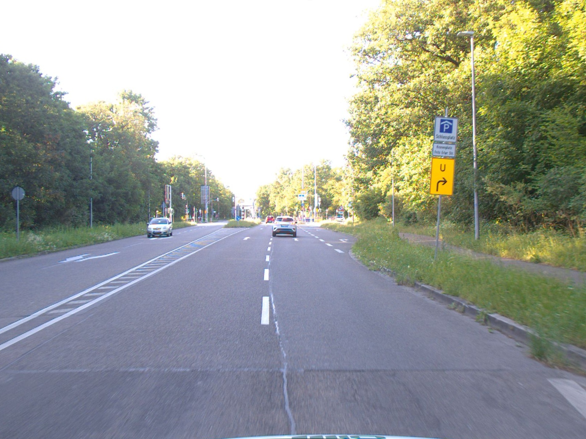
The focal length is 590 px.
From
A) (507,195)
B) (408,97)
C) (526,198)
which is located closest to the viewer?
(526,198)

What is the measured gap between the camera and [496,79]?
24653 millimetres

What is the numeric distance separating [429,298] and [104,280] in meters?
7.16

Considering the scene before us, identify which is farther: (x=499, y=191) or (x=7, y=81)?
(x=7, y=81)

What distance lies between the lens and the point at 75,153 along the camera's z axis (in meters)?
53.2

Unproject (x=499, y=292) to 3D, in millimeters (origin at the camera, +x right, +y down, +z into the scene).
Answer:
(3282, 1110, 9319)

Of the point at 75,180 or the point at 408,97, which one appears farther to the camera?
the point at 75,180

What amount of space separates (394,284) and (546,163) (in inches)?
464

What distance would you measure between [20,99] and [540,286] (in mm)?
50924

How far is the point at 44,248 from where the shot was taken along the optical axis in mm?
28879

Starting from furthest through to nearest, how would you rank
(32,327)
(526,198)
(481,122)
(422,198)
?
1. (422,198)
2. (481,122)
3. (526,198)
4. (32,327)

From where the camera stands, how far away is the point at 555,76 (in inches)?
868

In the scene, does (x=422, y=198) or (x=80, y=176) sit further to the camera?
(x=80, y=176)

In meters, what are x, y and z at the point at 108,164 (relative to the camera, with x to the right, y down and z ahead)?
(-20.58, -5.82, 66.56)

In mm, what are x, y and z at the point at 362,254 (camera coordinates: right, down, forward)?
(2532, 1229, 21511)

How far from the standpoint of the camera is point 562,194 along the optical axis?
18332mm

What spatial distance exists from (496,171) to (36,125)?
36.4 metres

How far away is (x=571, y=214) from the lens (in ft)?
65.6

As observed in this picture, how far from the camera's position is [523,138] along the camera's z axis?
2336cm

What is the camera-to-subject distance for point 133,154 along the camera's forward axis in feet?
264

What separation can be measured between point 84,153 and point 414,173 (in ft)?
96.4

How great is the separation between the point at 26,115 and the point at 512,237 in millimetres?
37652

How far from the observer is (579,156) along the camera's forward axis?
69.8 feet
